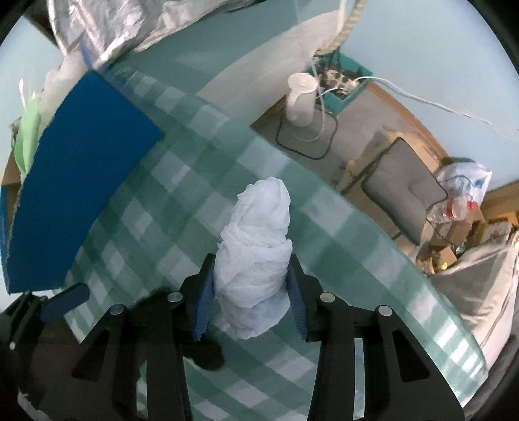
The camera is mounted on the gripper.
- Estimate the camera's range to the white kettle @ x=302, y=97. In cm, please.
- Around 67.4 centimetres.
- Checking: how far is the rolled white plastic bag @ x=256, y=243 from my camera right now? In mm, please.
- I'd estimate 104 millimetres.
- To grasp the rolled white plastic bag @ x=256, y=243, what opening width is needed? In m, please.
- 0.041 metres wide.
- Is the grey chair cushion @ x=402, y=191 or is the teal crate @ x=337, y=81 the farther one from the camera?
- It's the teal crate.
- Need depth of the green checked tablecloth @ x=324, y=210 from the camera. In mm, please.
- Roughly 145 millimetres.
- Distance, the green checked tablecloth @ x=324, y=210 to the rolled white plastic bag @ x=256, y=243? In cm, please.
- Somewhere around 7.0 centimetres.
